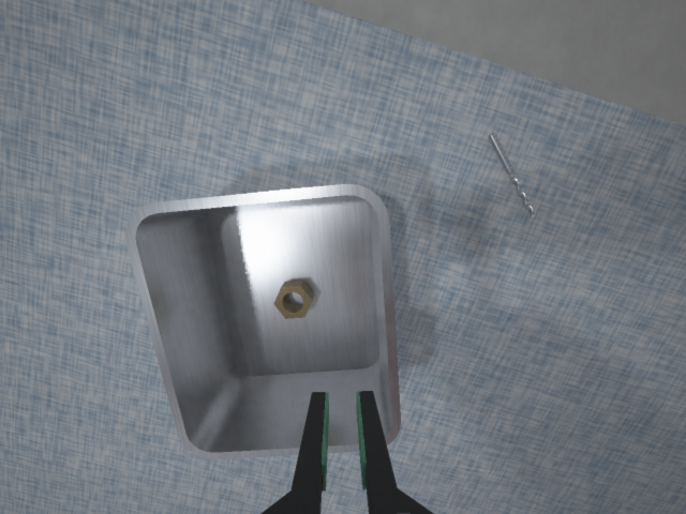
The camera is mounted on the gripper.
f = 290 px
Q1. Answer this for the image: the surface at (265, 425) closer to the camera than the bin at pixel (237, 329)?
A1. yes

Q2. Please report the distance between the lens and the surface at (619, 267). Report lengths in millimetres. Number only.
A2. 223

Q3. Is the nut at pixel (289, 307) at a shallower depth than the surface at (405, 428)?
A3. yes

